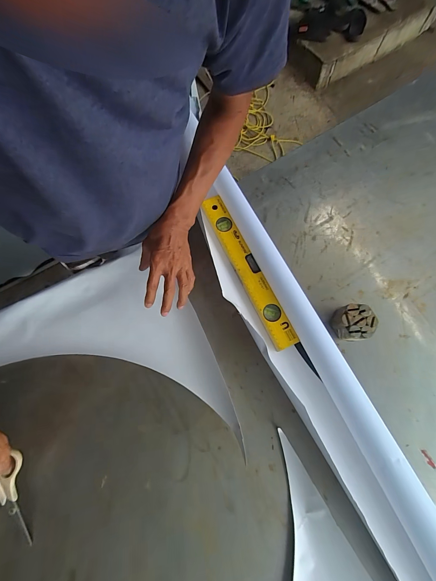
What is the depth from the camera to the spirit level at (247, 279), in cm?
58.3
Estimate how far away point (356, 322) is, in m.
0.514
